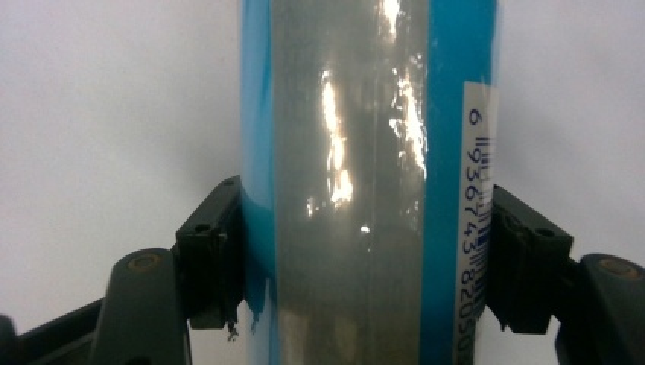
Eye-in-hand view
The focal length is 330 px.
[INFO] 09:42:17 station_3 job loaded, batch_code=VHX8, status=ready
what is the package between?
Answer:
It's between the two black gripper fingers.
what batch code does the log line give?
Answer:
The batch code is VHX8.
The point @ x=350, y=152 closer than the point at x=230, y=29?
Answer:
yes
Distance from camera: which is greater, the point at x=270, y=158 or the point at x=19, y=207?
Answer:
point at x=19, y=207
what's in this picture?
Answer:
A close-up of a shiny plastic-wrapped package with blue and grey areas and a barcode, held between two black gripper fingers.
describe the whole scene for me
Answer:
Two black gripper fingers come in from the lower left and right and sit against the sides of a blue and grey package in shiny plastic. A white strip with a barcode runs down its right side. The background is a plain pale surface.
